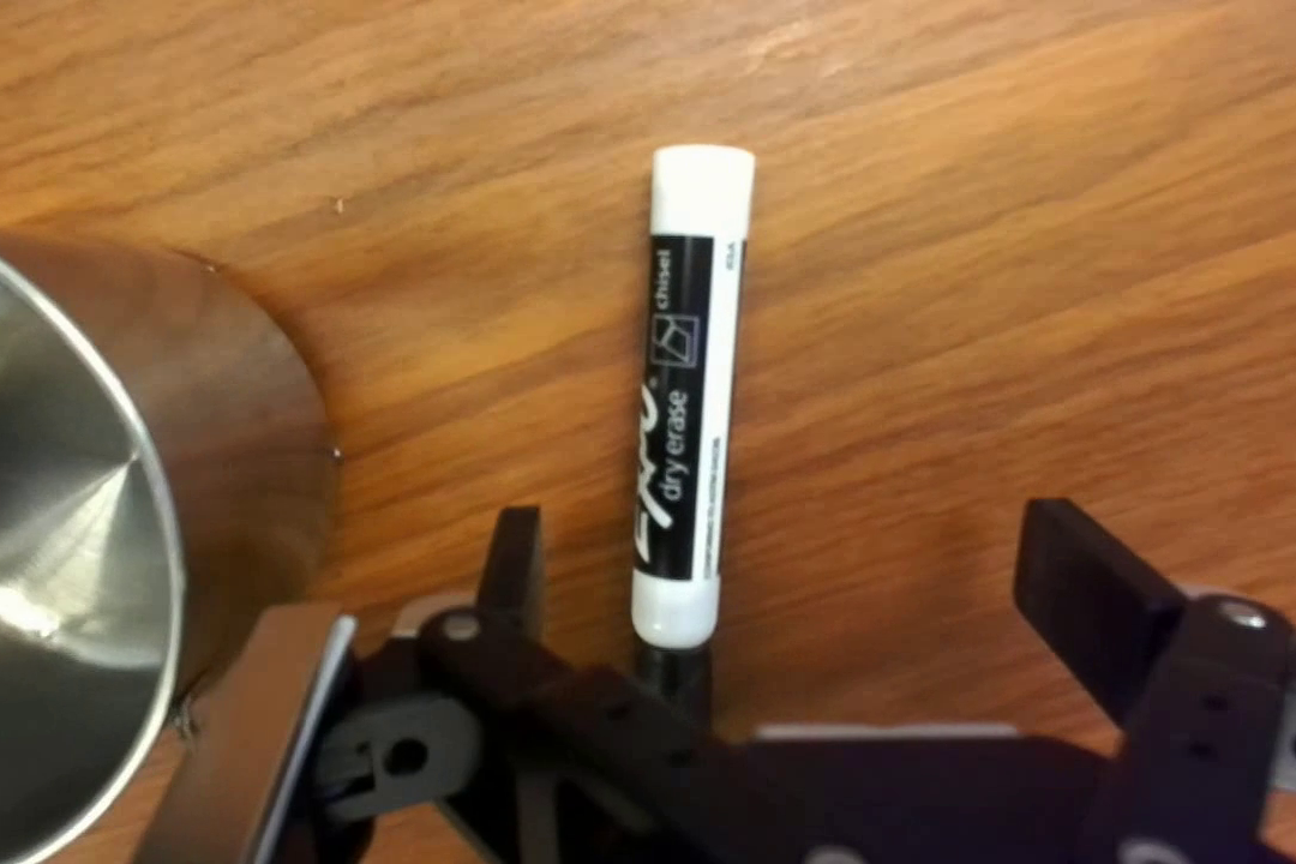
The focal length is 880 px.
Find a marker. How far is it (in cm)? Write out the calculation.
Position in the image: (693, 384)
Endpoints: (639, 430), (729, 437)
Size in the image = sqrt((729 - 639)^2 + (437 - 430)^2) = 90 px
True size ≈ 1.7 cm
Distance from the camera = focal length * true size / size in the image = 880 * 1.7 / 90 = 16.6 cm
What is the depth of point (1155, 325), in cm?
17.3
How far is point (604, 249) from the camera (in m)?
0.17
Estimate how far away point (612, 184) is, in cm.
17.1
